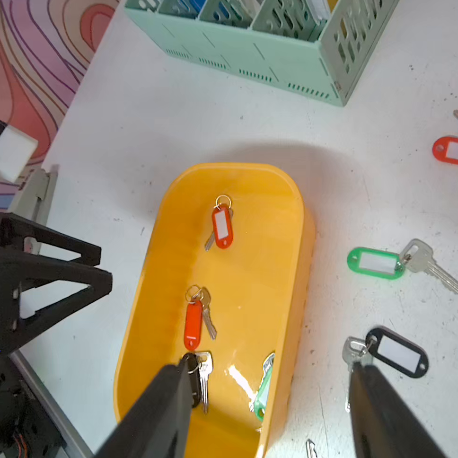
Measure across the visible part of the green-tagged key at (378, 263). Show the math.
Actual span ≈ 4.9 cm
Edges: (347, 257), (404, 268)
Apparent span = √((404 − 347)² + (268 − 257)²) = 58 px
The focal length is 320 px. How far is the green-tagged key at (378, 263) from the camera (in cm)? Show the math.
Depth = focal length × actual span / apparent span = 320 × 4.9 / 58 = 27.0 cm
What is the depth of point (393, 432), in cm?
6.7
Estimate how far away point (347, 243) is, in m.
0.30
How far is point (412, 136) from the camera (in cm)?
30.1
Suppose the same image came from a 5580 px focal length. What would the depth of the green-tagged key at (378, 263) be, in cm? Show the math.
Depth = focal length × actual span / apparent span = 5580 × 4.9 / 58 = 471.4 cm
